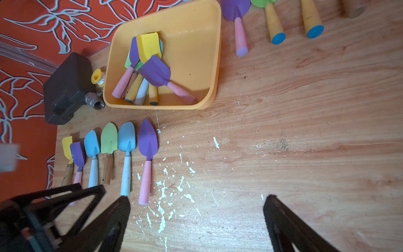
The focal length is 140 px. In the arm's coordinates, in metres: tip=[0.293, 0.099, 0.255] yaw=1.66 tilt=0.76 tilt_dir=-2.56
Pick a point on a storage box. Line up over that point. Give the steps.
Storage box: at (195, 43)
Going straight down, the gripper lands at: (243, 168)
Error right in the image ≈ -0.109 m
Error up in the image ≈ 0.310 m
Image right, in the arm's axes = (cos(yaw), sin(yaw)) = (cos(1.66), sin(1.66)) = (-0.089, 0.996)
Image up, in the arm's axes = (-sin(yaw), cos(yaw)) = (-0.996, -0.089)
Move = error right × image right + error up × image up = -0.109 × (-0.089, 0.996) + 0.310 × (-0.996, -0.089) = (-0.299, -0.136) m
Goal = tip + move = (0.293, 0.099) + (-0.299, -0.136) = (-0.006, -0.037) m
Length of the move = √((-0.299)² + (-0.136)²) = 0.328 m
Lined up before the move (within 0.02 m)? 0.328 ≥ 0.02, so no
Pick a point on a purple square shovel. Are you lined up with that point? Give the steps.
Purple square shovel: at (156, 72)
Going straight down, the gripper lands at: (243, 168)
Error right in the image ≈ -0.226 m
Error up in the image ≈ 0.242 m
Image right, in the arm's axes = (cos(yaw), sin(yaw)) = (cos(1.66), sin(1.66)) = (-0.089, 0.996)
Image up, in the arm's axes = (-sin(yaw), cos(yaw)) = (-0.996, -0.089)
Move = error right × image right + error up × image up = -0.226 × (-0.089, 0.996) + 0.242 × (-0.996, -0.089) = (-0.221, -0.247) m
Goal = tip + move = (0.293, 0.099) + (-0.221, -0.247) = (0.072, -0.148) m
Length of the move = √((-0.221)² + (-0.247)²) = 0.331 m
Lined up (within 0.02 m)? 0.331 ≥ 0.02, so no
